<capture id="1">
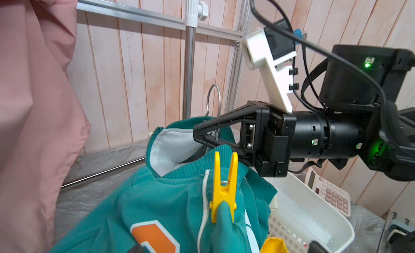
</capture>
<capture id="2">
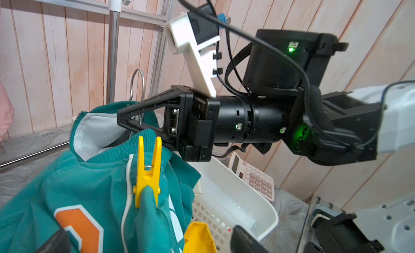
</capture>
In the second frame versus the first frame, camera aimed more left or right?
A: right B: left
A
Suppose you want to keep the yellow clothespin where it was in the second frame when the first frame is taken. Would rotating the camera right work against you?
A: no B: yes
A
